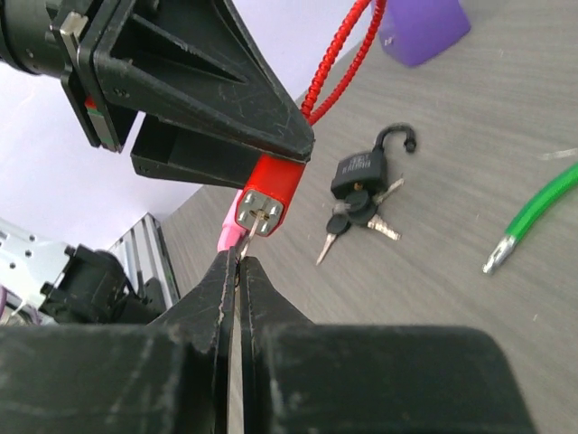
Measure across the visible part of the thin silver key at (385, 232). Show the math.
True size ≈ 3.1 cm
Opposite edges: (371, 219), (394, 240)
Size in pixels = √((394 − 371)² + (240 − 219)²) = 31 px
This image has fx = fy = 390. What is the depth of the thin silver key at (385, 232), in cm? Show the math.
Distance from the camera = focal length × true size / size in pixels = 390 × 3.1 / 31 = 39.0 cm
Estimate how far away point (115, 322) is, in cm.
43.7
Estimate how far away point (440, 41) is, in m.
0.493
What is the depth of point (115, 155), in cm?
69.8
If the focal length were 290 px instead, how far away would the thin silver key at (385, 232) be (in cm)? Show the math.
Distance from the camera = focal length × true size / size in pixels = 290 × 3.1 / 31 = 29.0 cm
